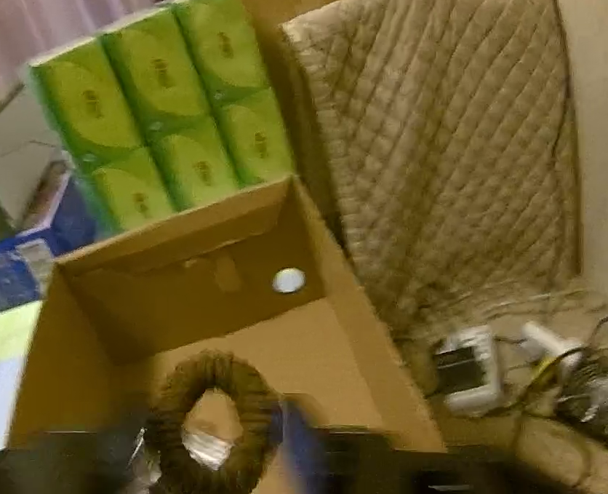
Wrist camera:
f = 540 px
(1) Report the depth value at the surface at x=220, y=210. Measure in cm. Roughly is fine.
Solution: approximately 43 centimeters
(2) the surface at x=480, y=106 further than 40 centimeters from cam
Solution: yes
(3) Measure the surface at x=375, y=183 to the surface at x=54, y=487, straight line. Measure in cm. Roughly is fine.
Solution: approximately 70 centimeters
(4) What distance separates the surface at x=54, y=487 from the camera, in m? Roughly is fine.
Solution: approximately 0.07 meters
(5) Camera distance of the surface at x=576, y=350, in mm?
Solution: approximately 715 millimeters
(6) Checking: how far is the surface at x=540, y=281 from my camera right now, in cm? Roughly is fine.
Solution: approximately 87 centimeters
